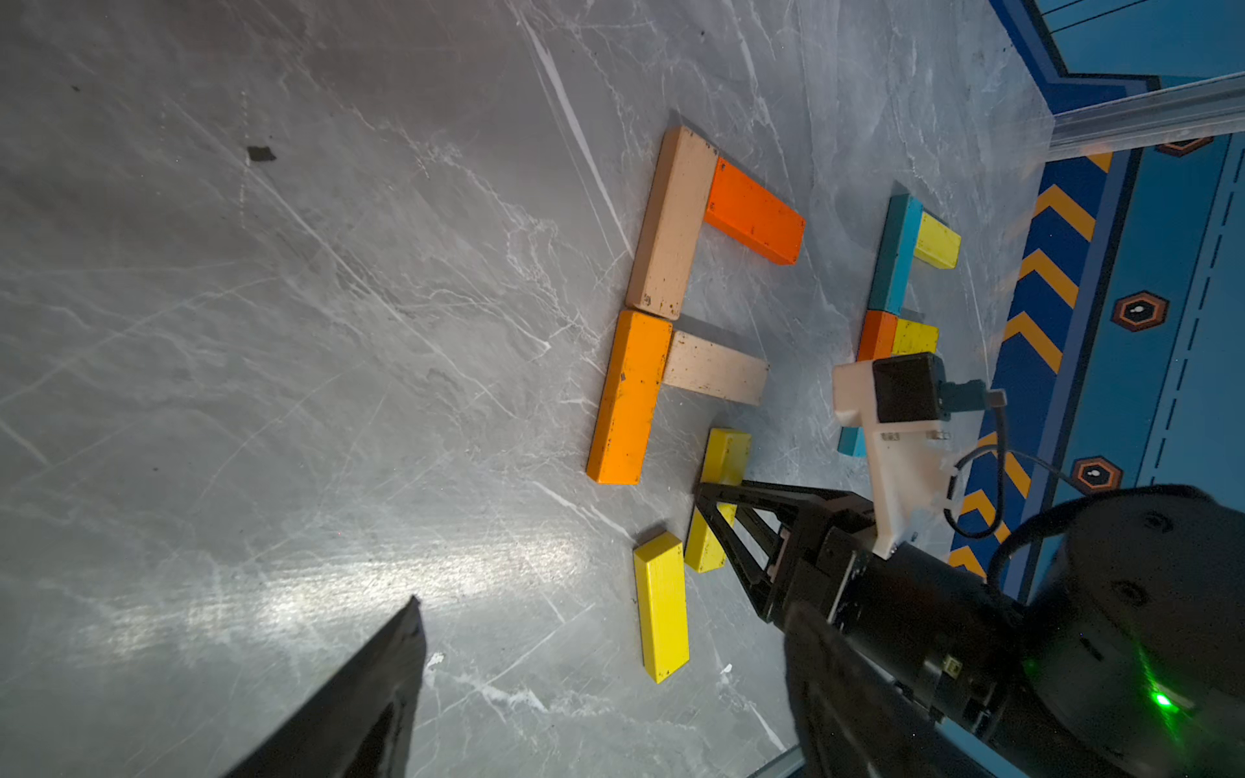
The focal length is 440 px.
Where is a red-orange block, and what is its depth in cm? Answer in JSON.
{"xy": [746, 212], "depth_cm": 25.6}
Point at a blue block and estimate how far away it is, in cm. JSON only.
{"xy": [905, 212], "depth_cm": 36.0}
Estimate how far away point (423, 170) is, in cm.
17.3
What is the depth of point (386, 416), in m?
0.180
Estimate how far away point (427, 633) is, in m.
0.207
